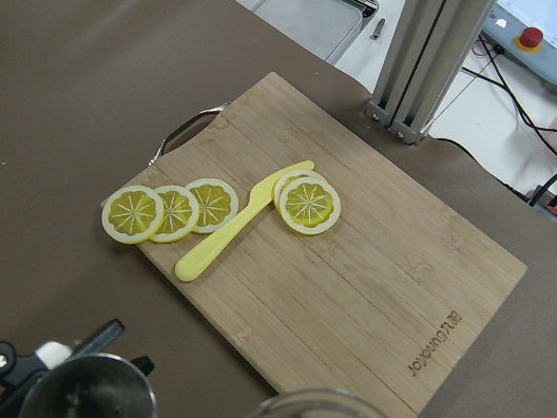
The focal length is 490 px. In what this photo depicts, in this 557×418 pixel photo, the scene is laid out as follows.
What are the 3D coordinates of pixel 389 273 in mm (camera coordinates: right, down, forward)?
(100, 58, 443)

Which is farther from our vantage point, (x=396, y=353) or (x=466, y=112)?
(x=466, y=112)

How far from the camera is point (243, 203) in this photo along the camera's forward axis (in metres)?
0.466

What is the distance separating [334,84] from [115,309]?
33.2cm

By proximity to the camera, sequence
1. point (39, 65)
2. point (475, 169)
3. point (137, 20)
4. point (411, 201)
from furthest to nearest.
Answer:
point (137, 20)
point (39, 65)
point (475, 169)
point (411, 201)

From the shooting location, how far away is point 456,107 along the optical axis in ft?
2.246

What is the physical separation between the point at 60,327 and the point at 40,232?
0.097 metres

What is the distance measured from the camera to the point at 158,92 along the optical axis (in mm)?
542

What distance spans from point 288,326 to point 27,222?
0.268 meters

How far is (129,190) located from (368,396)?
0.914 ft

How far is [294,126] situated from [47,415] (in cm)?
37.6

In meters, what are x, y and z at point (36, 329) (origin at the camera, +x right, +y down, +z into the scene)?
(-0.210, 0.105, 0.422)

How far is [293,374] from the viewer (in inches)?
15.78

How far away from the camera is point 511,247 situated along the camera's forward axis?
1.564 ft

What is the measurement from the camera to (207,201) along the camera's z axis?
1.510 ft

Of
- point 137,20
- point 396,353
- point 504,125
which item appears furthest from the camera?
point 504,125

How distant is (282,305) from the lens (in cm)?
42.5

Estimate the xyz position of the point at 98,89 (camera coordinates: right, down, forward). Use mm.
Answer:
(-201, -134, 540)

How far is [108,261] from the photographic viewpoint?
452 mm

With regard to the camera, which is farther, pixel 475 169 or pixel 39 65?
pixel 39 65

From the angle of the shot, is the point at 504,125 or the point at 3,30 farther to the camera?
the point at 504,125

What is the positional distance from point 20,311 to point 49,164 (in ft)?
0.500

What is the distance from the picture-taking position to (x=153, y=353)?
1.370 feet
